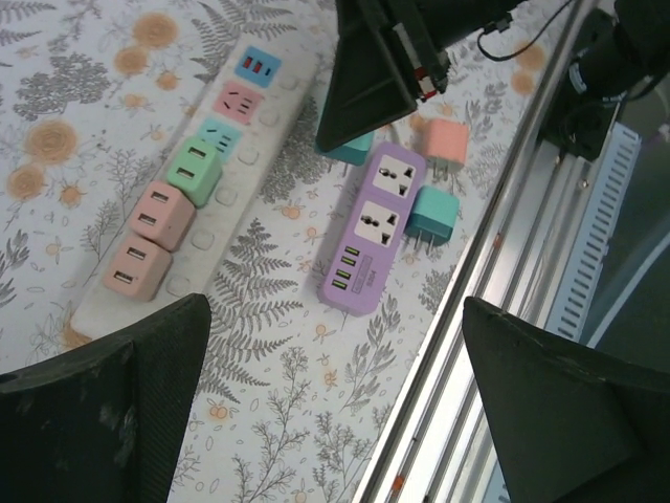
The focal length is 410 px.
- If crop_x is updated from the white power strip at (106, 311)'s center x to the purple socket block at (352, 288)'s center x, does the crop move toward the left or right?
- right
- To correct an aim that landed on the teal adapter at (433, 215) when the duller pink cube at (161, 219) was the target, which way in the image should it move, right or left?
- left
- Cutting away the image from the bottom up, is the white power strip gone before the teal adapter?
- yes
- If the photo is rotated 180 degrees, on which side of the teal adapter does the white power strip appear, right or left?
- right
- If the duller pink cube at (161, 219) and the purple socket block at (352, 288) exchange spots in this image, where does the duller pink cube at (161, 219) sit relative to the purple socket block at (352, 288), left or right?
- right
